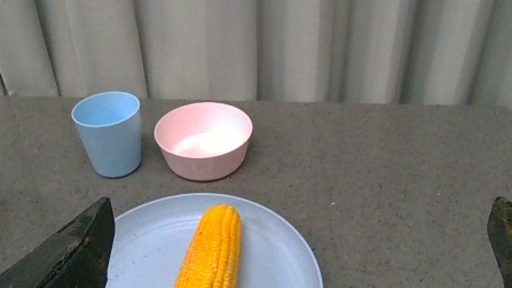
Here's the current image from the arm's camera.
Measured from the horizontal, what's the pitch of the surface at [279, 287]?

4 deg

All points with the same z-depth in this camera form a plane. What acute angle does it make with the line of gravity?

35 deg

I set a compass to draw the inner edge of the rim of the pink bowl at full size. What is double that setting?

114 millimeters

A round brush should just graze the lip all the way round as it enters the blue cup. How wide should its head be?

73 millimeters

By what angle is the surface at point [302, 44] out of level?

87 deg

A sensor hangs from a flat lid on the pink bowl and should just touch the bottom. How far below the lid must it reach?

44 millimeters

